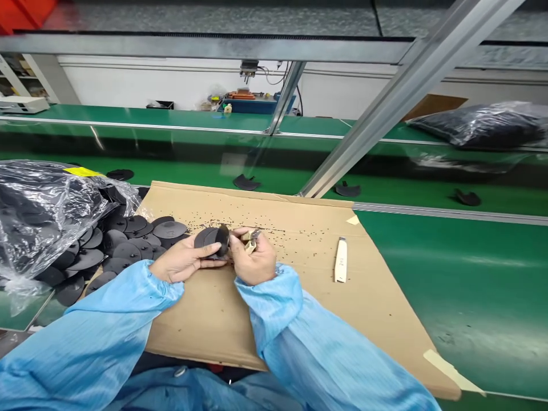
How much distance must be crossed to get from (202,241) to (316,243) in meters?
0.27

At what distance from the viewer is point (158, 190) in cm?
41.6

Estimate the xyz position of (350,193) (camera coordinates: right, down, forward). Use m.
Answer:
(0.216, -0.051, 0.687)

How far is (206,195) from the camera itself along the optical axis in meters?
0.47

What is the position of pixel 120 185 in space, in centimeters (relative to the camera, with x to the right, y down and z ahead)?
(-35.4, -6.6, 33.3)

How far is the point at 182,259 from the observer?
251 mm

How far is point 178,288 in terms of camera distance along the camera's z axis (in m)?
0.25

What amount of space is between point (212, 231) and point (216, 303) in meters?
0.16

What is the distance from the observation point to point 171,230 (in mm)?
349

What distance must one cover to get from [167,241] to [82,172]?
0.989ft

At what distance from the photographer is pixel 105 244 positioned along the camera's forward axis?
0.26m

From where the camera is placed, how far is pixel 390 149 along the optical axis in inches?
101.25

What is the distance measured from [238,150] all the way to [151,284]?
1544mm

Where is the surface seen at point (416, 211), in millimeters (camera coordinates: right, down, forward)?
(322, 20, 613)

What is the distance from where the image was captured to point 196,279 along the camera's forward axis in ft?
1.01

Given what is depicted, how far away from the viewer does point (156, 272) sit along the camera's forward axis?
227mm

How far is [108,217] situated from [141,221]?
0.08m
